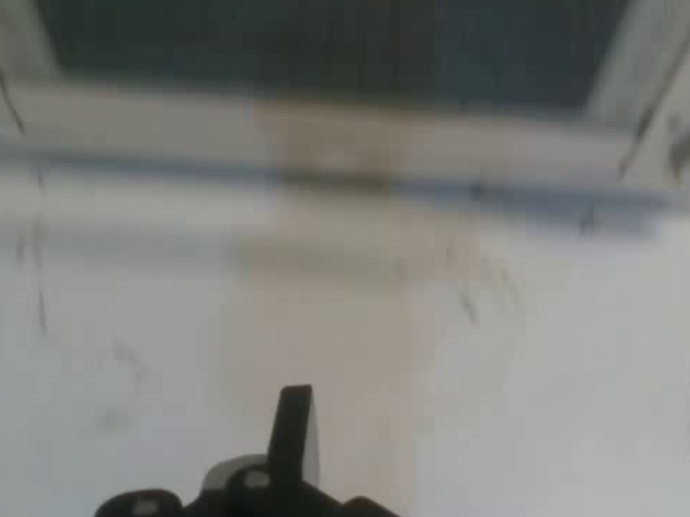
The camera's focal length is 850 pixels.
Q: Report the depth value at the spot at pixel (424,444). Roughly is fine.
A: 49 centimeters.
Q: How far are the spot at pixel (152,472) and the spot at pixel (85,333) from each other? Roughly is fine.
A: 10 centimeters.
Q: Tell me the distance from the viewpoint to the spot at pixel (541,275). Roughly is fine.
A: 56 centimeters.
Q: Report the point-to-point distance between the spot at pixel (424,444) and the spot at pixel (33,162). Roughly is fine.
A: 32 centimeters.
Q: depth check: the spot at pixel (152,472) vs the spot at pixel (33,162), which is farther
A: The spot at pixel (33,162).
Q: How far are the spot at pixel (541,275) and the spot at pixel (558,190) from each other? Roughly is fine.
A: 7 centimeters.
